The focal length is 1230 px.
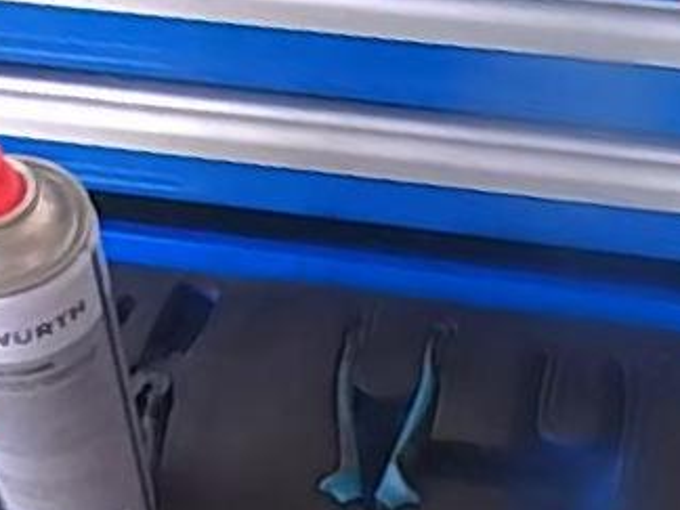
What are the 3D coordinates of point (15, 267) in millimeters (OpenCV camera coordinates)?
(-106, 4, 399)

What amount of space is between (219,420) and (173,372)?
0.138 feet

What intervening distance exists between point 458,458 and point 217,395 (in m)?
0.12

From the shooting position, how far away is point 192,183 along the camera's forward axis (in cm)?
65.8

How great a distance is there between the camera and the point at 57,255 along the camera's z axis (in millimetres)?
400

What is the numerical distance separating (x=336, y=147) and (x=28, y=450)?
0.888ft

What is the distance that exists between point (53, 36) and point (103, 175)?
0.08 metres

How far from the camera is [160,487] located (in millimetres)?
554

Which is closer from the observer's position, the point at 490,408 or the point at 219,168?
the point at 490,408

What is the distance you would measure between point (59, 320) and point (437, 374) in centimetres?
24.4

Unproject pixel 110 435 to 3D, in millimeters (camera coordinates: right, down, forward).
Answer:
(-89, 70, 469)

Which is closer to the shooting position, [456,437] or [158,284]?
[456,437]

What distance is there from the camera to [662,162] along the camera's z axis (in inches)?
26.26

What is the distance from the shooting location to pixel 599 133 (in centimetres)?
66.3

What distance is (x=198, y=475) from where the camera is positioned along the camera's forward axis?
0.56 m

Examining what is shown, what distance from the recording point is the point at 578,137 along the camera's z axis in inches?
26.36

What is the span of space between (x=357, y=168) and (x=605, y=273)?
0.568ft

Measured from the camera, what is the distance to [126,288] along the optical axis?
634 mm

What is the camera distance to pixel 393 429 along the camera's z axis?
1.903 ft

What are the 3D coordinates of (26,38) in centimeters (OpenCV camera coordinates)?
(-14.9, -10.2, 58.7)
